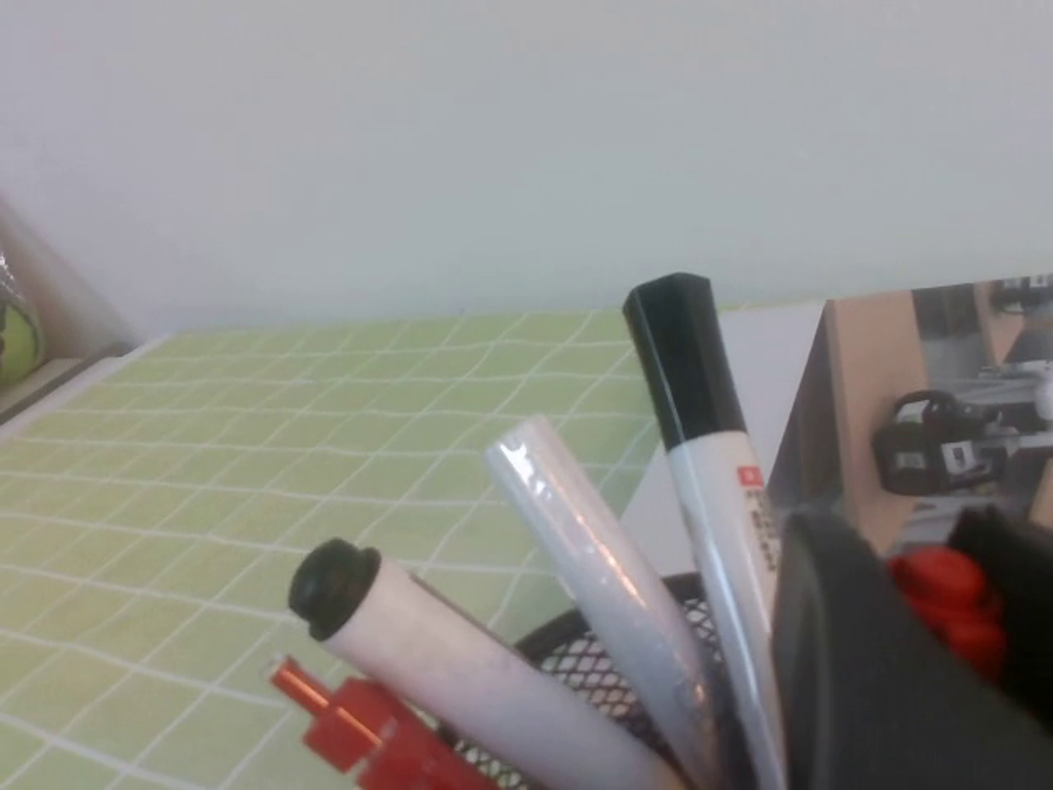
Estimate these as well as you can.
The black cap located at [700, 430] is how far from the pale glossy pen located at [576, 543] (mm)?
approximately 31 millimeters
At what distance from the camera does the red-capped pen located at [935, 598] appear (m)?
approximately 0.091 meters
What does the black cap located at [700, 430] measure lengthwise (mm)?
approximately 28 millimeters
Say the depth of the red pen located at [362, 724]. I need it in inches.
approximately 5.2 inches
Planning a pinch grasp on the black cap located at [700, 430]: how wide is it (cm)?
approximately 1.4 centimeters
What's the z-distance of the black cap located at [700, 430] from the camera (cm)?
approximately 16.3 centimeters
